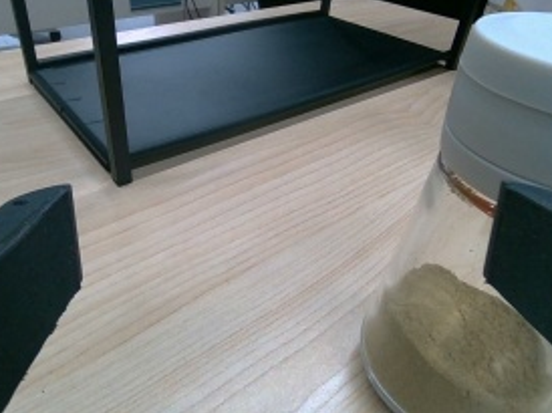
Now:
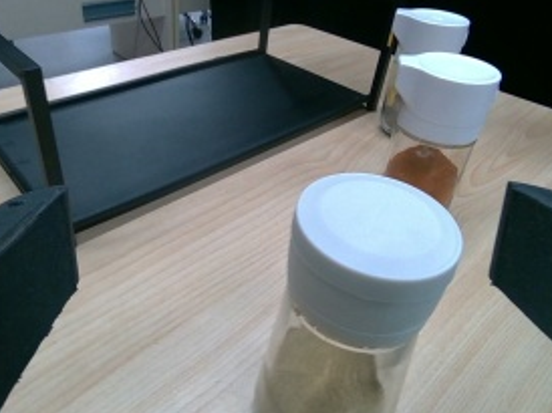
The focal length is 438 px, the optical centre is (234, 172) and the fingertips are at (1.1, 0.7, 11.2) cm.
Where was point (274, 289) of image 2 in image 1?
[365, 233]
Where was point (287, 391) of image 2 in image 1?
[416, 329]
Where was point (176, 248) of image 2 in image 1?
[245, 188]
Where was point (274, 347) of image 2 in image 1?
[394, 279]
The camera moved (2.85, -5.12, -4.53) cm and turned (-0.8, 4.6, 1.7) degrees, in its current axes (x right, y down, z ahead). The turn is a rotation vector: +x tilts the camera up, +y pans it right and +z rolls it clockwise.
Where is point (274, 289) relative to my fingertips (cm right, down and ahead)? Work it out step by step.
In image 1: (365, 233)
Lens distortion: small
Without the rotation = (365, 233) rotated by (0.8, -4.6, -1.7) degrees = (329, 222)
Parallax in y = 222 - 289 = -67 px
Pixels from centre = 222 - 172 = 50 px
Depth = (focal length × move down - pixels from centre × move ahead) / parallax = (438 × (-5.12) - 50 × (-4.53)) / (-67) = (-2242.56 - (-226.5)) / (-67) = -2016.06 / (-67) = 30.1 cm
Right of the camera = (x - centre x) × depth / focal length = (274 - 234) × 30.1 / 438 = 2.7 cm
Down from the camera = (y - centre y) × depth / focal length = (289 - 172) × 30.1 / 438 = 8.0 cm
From the fingertips = (right, down, depth) - fingertips = (2.7, 8.0, 30.1) - (1.1, 0.7, 11.2) = (1.6, 7.3, 18.9) cm
Would the fingertips close on that exact spot? no
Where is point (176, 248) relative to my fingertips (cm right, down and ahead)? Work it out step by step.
In image 1: (245, 188)
Lens distortion: small
Without the rotation = (245, 188) rotated by (0.8, -4.6, -1.7) degrees = (210, 182)
Parallax in y = 182 - 248 = -66 px
Pixels from centre = 182 - 172 = 10 px
Depth = (focal length × move down - pixels from centre × move ahead) / parallax = (438 × (-5.12) - 10 × (-4.53)) / (-66) = (-2242.56 - (-45.3)) / (-66) = -2197.26 / (-66) = 33.3 cm
Right of the camera = (x - centre x) × depth / focal length = (176 - 234) × 33.3 / 438 = -4.4 cm
Down from the camera = (y - centre y) × depth / focal length = (248 - 172) × 33.3 / 438 = 5.8 cm
From the fingertips = (right, down, depth) - fingertips = (-4.4, 5.8, 33.3) - (1.1, 0.7, 11.2) = (-5.5, 5.1, 22.1) cm
Would the fingertips close on that exact spot? no
